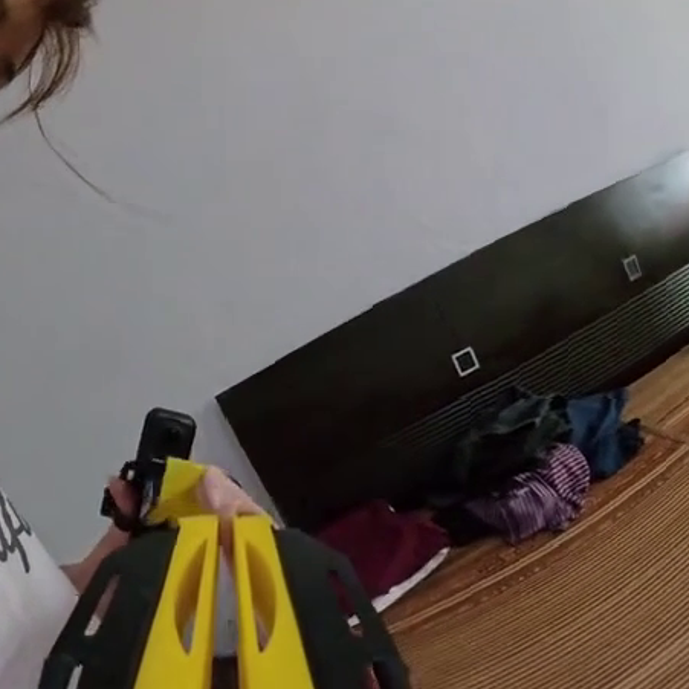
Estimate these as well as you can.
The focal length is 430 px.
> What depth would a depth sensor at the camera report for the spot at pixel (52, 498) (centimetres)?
105 cm
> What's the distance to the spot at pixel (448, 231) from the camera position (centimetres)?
114 cm
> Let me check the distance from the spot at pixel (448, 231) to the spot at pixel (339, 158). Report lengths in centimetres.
33 cm
